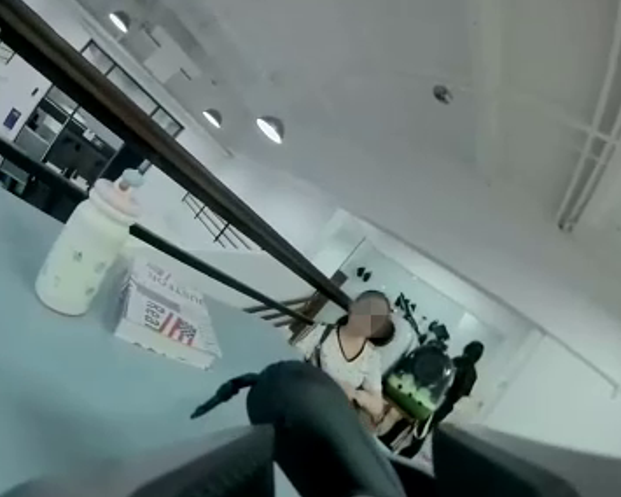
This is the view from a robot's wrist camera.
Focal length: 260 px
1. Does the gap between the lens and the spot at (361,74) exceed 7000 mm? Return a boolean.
False
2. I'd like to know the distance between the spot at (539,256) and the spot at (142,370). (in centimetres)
381.2 cm
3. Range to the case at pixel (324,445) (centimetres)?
12.4 cm
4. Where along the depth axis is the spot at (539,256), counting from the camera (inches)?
101.2 in
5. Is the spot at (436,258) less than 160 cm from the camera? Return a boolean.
False
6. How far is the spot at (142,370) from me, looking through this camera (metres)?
0.315 m
